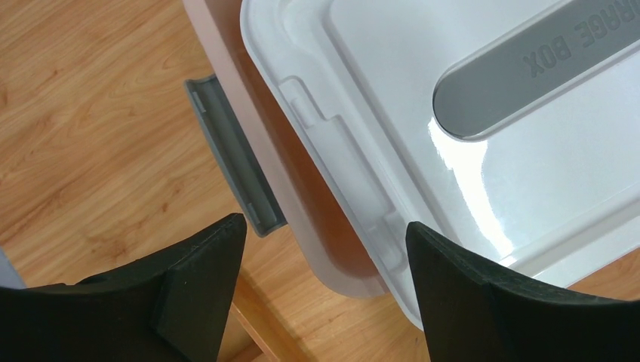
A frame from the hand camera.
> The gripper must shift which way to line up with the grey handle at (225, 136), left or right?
left
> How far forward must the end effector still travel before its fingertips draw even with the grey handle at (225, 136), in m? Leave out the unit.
0.063
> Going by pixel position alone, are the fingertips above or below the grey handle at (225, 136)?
below
